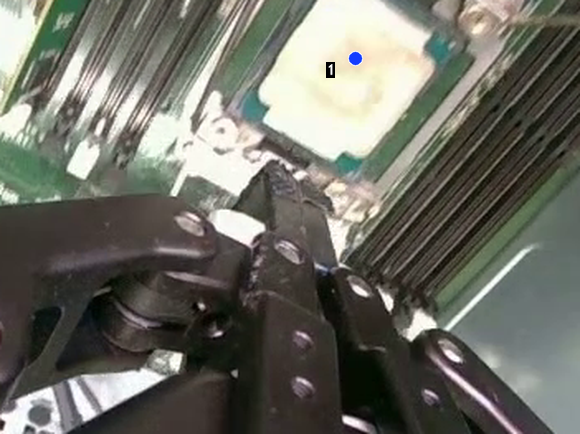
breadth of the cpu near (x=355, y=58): 43 mm.
